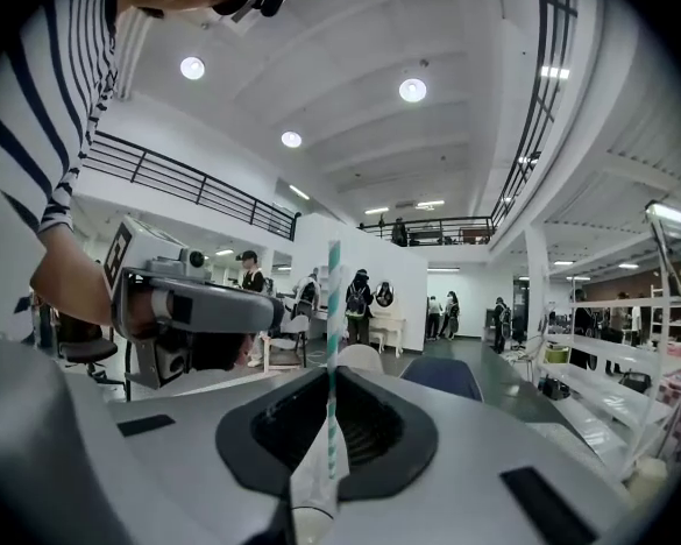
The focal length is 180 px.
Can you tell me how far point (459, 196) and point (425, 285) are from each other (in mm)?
5637

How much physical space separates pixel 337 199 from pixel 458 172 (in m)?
4.993

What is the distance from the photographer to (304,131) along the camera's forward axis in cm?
451.9

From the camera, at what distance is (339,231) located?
4.673 meters

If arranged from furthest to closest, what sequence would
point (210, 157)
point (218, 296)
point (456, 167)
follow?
point (456, 167)
point (210, 157)
point (218, 296)

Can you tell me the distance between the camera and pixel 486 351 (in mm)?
3498

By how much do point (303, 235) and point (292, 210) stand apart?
1.947 metres

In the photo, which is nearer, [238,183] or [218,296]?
[218,296]

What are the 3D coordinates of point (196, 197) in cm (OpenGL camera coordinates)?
(-329.4, 176.5, -313.3)

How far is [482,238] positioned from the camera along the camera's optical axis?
4428mm

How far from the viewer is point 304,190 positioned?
592.5 centimetres

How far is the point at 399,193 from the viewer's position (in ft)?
23.320

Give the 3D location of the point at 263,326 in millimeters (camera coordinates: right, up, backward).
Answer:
(-55, -39, -116)

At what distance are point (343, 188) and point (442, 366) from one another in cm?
772.0

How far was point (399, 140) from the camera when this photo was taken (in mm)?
4592

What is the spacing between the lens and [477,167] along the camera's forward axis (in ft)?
14.113

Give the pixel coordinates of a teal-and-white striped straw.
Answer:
(332, 320)

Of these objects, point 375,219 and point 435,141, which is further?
point 375,219
